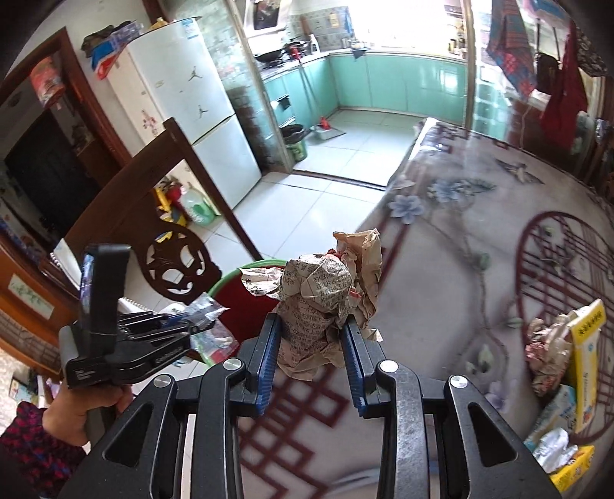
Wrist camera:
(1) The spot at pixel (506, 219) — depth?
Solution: 29 centimetres.
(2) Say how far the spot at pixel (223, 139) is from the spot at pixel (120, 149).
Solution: Best guess: 82 centimetres.
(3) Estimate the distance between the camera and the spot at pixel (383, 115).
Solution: The depth is 214 centimetres.
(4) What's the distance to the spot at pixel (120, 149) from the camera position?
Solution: It's about 118 centimetres away.
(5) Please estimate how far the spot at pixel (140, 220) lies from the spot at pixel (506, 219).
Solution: Somewhere around 69 centimetres.
